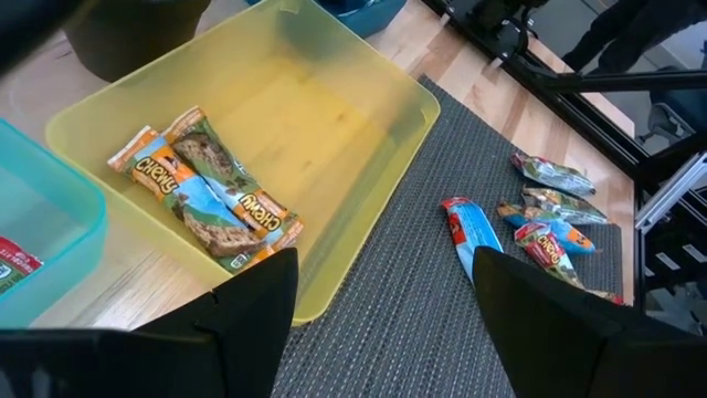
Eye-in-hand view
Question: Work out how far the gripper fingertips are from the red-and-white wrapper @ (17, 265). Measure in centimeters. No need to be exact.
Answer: 22 cm.

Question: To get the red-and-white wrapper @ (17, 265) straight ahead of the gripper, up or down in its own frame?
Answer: Down.

